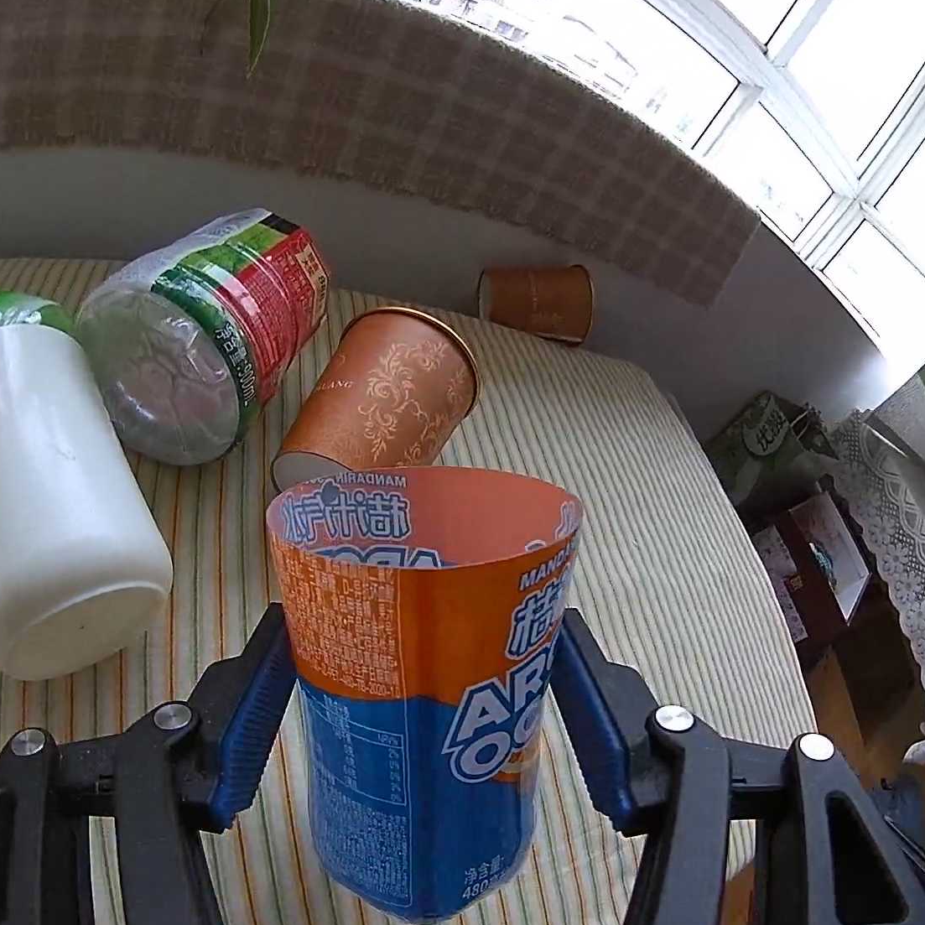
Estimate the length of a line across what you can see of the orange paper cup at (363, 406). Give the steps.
True size: about 5.7 cm
Edges: (317, 381), (439, 449)
Apparent size = sqrt((439 - 317)^2 + (449 - 381)^2) = 140 px
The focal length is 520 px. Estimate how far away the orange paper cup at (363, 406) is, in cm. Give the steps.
Depth = focal length * true size / apparent size = 520 * 5.7 / 140 = 21.2 cm
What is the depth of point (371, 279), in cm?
37.7
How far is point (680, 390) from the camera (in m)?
0.598
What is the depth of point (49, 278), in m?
0.229
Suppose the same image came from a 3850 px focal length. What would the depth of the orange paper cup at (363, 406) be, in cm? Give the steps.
Depth = focal length * true size / apparent size = 3850 * 5.7 / 140 = 156.8 cm
